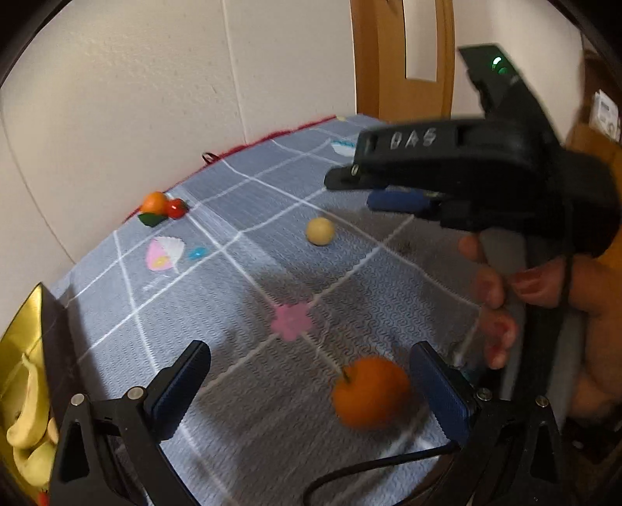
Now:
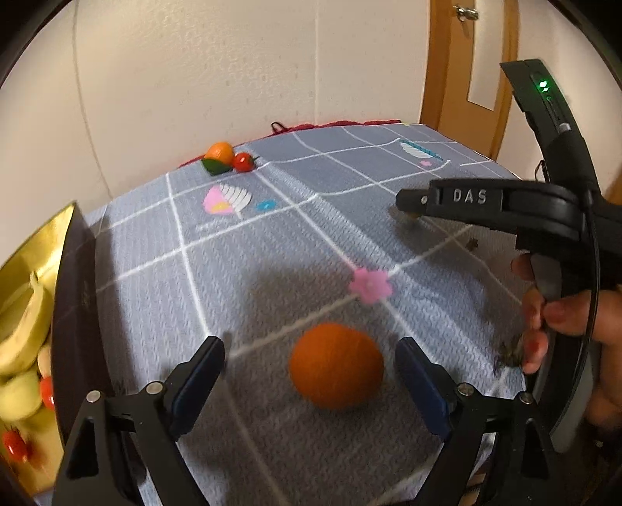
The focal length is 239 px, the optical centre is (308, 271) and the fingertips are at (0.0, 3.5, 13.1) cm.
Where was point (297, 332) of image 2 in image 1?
[231, 377]
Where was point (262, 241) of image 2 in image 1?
[195, 293]
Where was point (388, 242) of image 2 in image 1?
[309, 270]
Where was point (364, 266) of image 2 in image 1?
[284, 302]
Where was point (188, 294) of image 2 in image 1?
[145, 355]
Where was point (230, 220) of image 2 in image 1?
[169, 276]
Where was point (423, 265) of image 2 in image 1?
[346, 287]
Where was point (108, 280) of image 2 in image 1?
[85, 350]
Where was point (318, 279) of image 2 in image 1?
[243, 324]
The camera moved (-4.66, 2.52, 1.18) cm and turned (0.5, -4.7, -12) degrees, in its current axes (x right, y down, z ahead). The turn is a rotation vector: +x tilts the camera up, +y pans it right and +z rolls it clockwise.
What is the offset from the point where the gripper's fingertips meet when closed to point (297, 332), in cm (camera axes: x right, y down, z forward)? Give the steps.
Same point in image 1: (231, 377)
Lens distortion: too large to triangulate
Estimated depth ≈ 13.2 cm
Right of the camera = (x - centre x) * depth / focal length = (297 - 308) * 13.2 / 239 = -0.6 cm
Down from the camera = (y - centre y) * depth / focal length = (332 - 271) * 13.2 / 239 = 3.4 cm
Offset = (right, down, depth) - fingertips = (-0.6, 3.4, 13.2) - (0.0, 3.5, 13.1) = (-0.6, -0.1, 0.1) cm
Between the fingers? yes
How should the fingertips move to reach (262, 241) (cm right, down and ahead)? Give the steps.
Same point in image 1: (195, 293)
Lens distortion: too large to triangulate
Estimated depth ≈ 18.3 cm
Right of the camera = (x - centre x) * depth / focal length = (262 - 308) * 18.3 / 239 = -3.5 cm
Down from the camera = (y - centre y) * depth / focal length = (241 - 271) * 18.3 / 239 = -2.3 cm
Offset = (right, down, depth) - fingertips = (-3.5, -2.3, 18.3) - (0.0, 3.5, 13.1) = (-3.5, -5.8, 5.2) cm
Between the fingers? no
